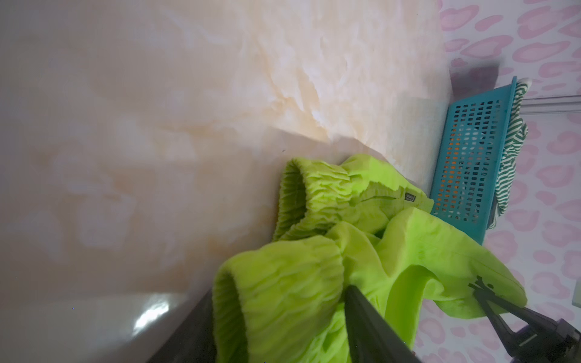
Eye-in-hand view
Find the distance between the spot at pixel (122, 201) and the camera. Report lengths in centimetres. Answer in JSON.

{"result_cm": 6.6}

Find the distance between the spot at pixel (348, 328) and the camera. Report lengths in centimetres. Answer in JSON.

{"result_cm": 8.9}

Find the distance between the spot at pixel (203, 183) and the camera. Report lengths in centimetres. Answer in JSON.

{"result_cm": 8.5}

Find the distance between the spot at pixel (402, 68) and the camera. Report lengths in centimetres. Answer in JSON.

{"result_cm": 23.4}

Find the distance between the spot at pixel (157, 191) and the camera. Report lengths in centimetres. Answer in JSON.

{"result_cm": 7.3}

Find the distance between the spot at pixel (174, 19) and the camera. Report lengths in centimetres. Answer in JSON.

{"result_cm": 6.9}

